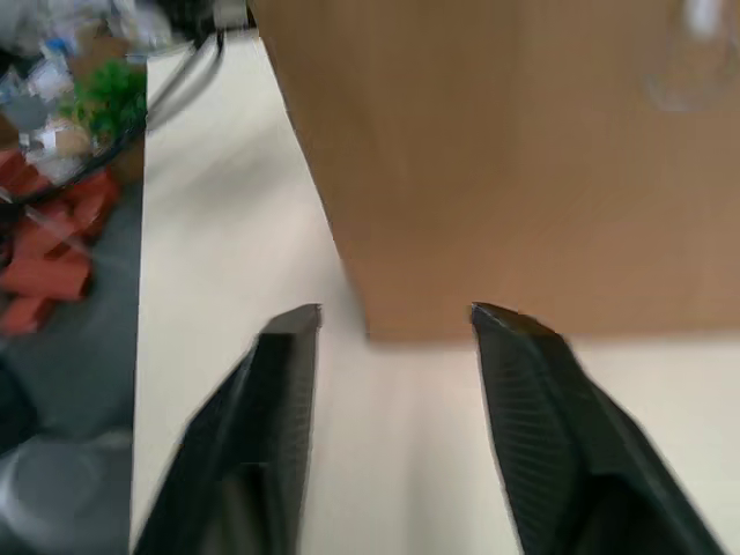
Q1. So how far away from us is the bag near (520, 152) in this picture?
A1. 4.7 in

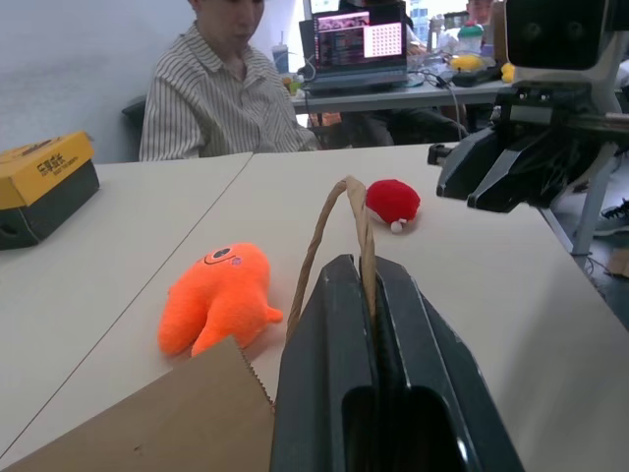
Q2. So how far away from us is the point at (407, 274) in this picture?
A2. 3.1 in

